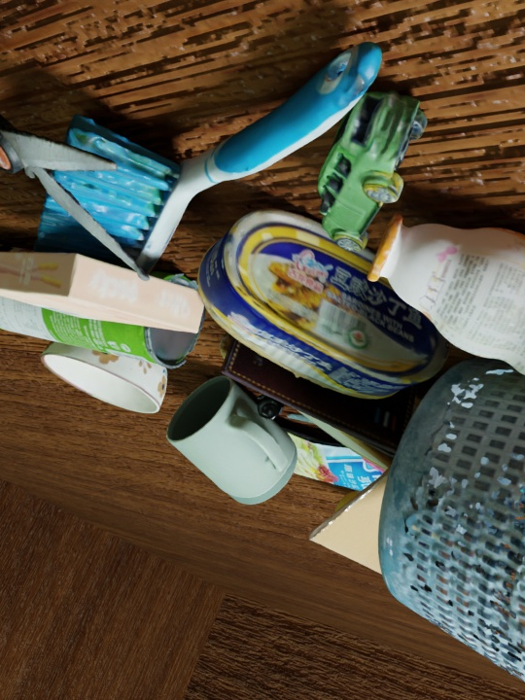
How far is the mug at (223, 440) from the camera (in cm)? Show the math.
Edge pixels: (186, 398), (280, 490)
True size ≈ 12.4 cm
Size in pixels = sqrt((280 - 186)^2 + (490 - 398)^2) = 132 px
Focal length ≈ 890 px
Depth = focal length * true size / size in pixels = 890 * 12.4 / 132 = 83.6 cm
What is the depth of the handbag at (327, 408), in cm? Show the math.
Edge pixels: (221, 370), (411, 415)
True size ≈ 15.0 cm
Size in pixels = sqrt((411 - 221)^2 + (415 - 370)^2) = 195 px
Depth = focal length * true size / size in pixels = 890 * 15.0 / 195 = 68.5 cm
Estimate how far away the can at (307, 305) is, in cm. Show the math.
Edge pixels: (212, 246), (437, 373)
True size ≈ 15.0 cm
Size in pixels = sqrt((437 - 212)^2 + (373 - 246)^2) = 258 px
Depth = focal length * true size / size in pixels = 890 * 15.0 / 258 = 51.7 cm
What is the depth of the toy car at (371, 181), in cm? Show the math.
Edge pixels: (412, 97), (338, 245)
True size ≈ 7.5 cm
Size in pixels = sqrt((412 - 338)^2 + (245 - 97)^2) = 165 px
Depth = focal length * true size / size in pixels = 890 * 7.5 / 165 = 40.5 cm
